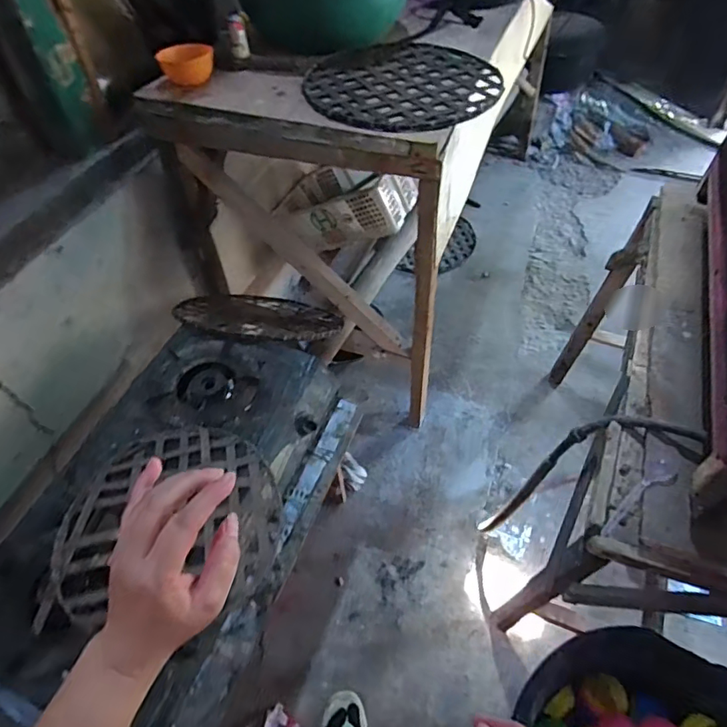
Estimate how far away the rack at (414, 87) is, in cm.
103.9
